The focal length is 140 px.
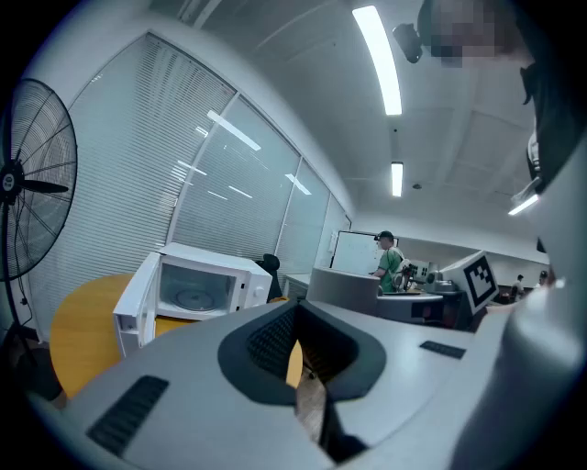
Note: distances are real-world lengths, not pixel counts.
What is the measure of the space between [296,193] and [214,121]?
1.226 metres

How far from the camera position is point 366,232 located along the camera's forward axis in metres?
3.902

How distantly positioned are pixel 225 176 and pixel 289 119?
1.220 m

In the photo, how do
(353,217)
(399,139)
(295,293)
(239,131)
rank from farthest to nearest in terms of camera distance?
(353,217)
(399,139)
(295,293)
(239,131)

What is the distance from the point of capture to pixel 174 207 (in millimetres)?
770

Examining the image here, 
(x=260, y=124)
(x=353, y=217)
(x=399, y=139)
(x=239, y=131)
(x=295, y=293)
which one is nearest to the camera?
(x=239, y=131)

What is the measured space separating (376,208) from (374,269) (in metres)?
2.313

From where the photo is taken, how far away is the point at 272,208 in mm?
1510

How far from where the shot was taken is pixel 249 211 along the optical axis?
1275 millimetres

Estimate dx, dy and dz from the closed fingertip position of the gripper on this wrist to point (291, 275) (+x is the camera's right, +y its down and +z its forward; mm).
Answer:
(-61, 520, 1767)

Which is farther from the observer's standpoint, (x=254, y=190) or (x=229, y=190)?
(x=254, y=190)

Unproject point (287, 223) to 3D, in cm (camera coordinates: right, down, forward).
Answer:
(-9.4, -14.1, 174.1)

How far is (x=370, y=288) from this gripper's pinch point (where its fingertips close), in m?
0.085

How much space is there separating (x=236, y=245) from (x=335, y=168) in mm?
2504

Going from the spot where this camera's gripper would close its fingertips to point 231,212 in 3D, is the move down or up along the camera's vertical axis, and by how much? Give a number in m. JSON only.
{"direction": "up", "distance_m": 0.246}

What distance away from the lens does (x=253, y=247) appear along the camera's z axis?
1372 mm

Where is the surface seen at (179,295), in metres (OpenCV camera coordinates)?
(-0.519, 0.272, 0.486)

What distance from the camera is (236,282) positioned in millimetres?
512

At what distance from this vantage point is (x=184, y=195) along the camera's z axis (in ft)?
2.660

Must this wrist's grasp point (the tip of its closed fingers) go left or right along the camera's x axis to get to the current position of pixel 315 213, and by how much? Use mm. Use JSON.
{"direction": "right", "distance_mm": 323}

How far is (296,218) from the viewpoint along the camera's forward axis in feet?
6.150

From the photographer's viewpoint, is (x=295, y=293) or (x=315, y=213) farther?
(x=315, y=213)

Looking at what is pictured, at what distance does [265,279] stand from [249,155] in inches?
45.50

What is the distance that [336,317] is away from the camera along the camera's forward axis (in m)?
0.077

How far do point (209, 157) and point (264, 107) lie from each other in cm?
87.8

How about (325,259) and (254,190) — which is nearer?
(254,190)

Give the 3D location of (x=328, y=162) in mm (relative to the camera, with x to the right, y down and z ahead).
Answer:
(644, -1369, 2428)
